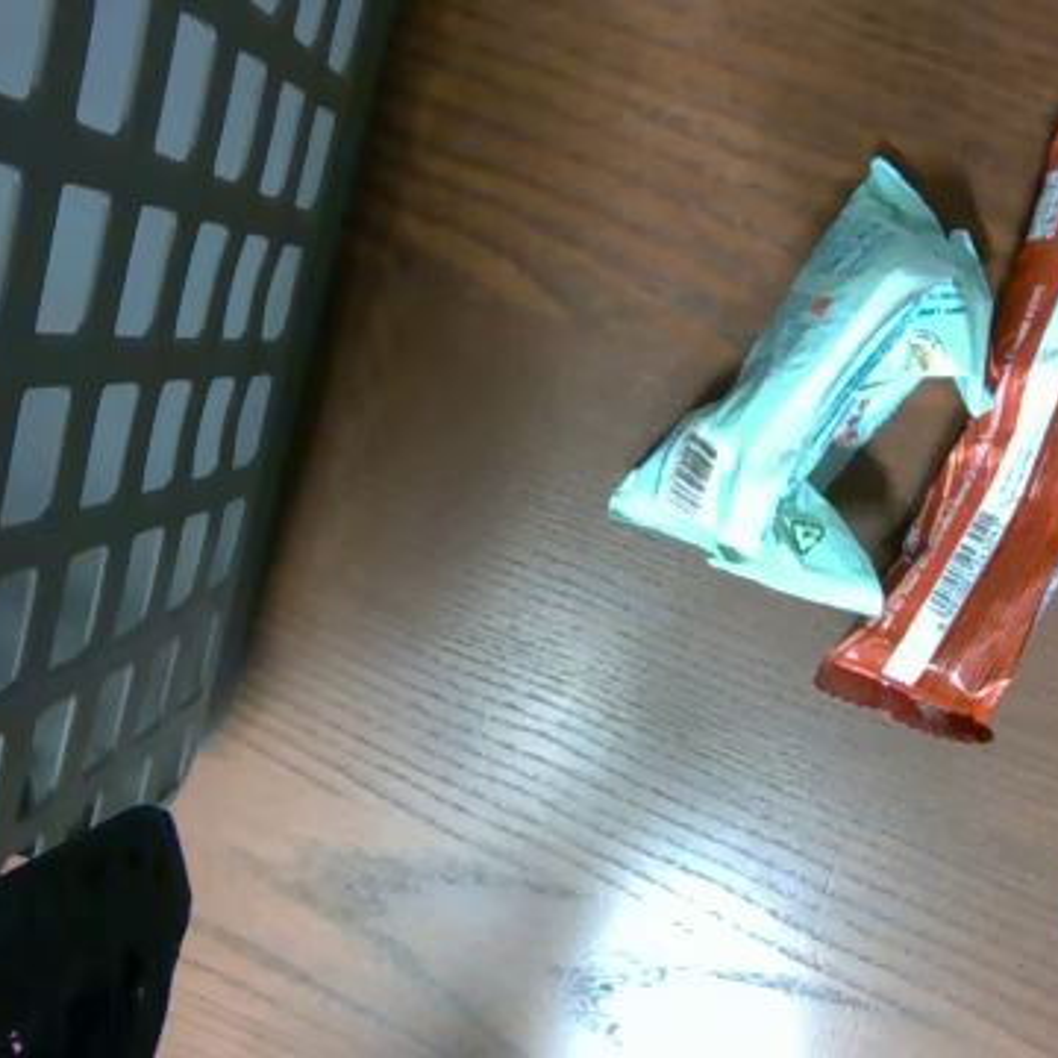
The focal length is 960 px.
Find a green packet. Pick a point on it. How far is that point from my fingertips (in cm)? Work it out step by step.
Where the fingertips would meet: at (622, 868), depth ≈ 9.5 cm
Green packet: at (880, 321), depth ≈ 23.9 cm
Ahead = object depth - fingertip depth = 23.9 - 9.5 = 14.4 cm
Right of the fingertips ≈ 6.3 cm
Down from the fingertips ≈ -8.6 cm
Distance = √(ahead² + right² + down²) = √(14.4² + 6.3² + (-8.6)²) = 17.9 cm
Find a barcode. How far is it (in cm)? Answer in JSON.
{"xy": [697, 454], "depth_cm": 26.0}
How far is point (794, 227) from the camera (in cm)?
28.4
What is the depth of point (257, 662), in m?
0.331
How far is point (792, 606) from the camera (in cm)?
30.0
